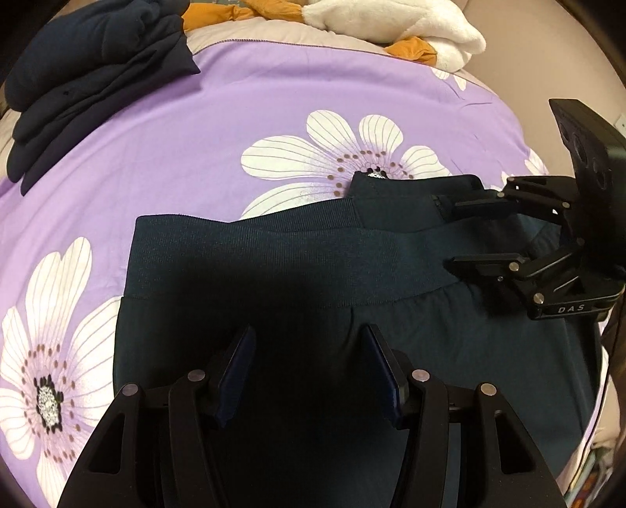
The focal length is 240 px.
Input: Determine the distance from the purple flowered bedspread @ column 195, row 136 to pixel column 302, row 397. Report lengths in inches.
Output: 9.2 in.
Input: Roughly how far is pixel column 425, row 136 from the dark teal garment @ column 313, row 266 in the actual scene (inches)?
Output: 10.3 in.
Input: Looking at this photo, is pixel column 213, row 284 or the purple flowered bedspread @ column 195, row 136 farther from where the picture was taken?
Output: The purple flowered bedspread @ column 195, row 136.
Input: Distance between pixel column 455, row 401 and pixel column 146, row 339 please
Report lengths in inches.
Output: 5.7 in.
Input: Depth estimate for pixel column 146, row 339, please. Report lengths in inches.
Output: 4.1 in.
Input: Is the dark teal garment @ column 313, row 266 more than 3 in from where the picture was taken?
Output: Yep.
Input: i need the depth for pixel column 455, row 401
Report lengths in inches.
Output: 2.5 in.
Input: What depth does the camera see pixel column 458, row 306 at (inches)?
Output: 5.5 in.
